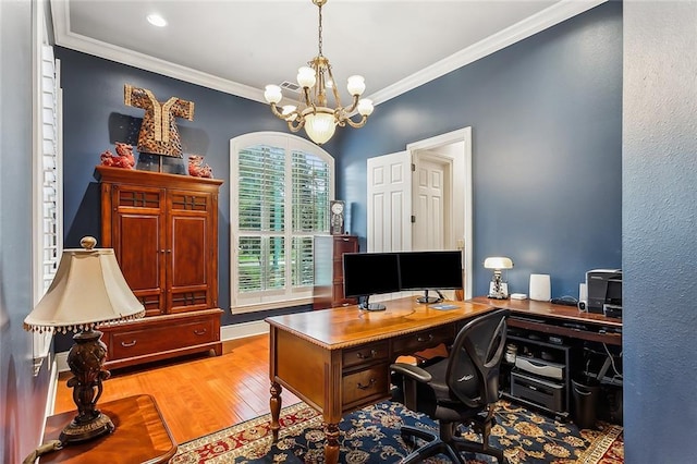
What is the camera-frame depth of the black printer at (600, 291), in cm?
246.3
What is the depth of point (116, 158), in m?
3.42
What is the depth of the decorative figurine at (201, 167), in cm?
393.4
